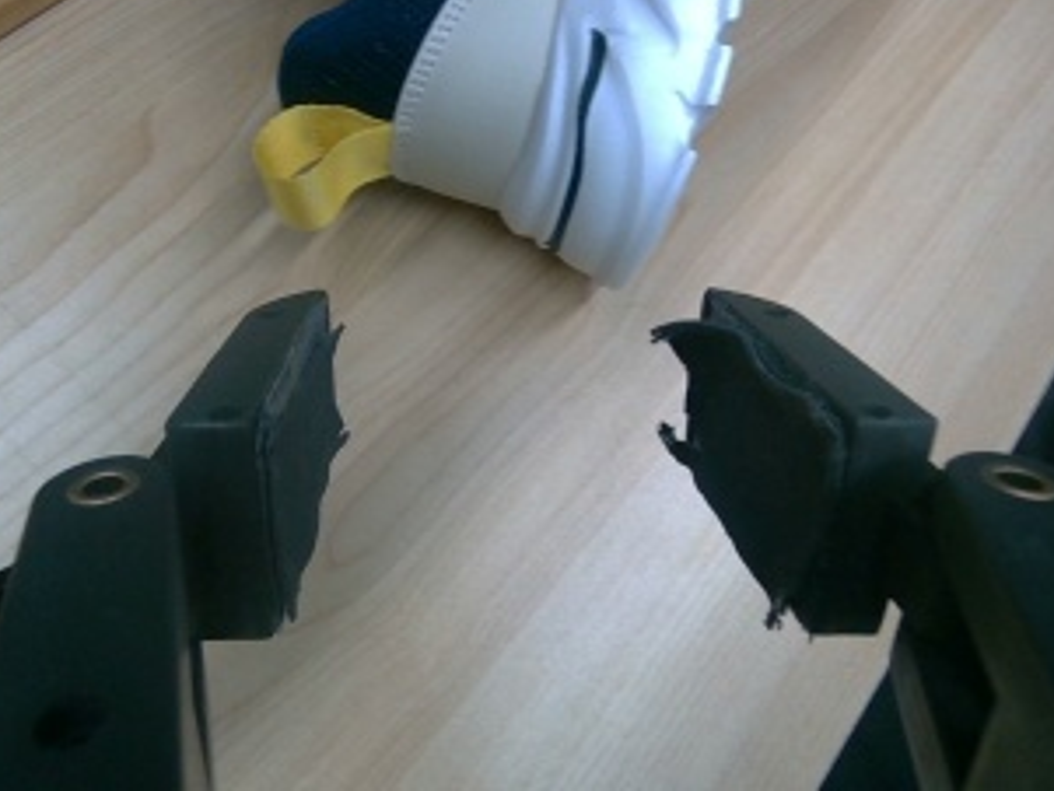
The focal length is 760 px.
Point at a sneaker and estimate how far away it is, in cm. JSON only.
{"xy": [509, 75], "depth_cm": 17.5}
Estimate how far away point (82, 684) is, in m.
0.05
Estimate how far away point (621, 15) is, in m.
0.17
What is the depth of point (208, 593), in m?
0.08
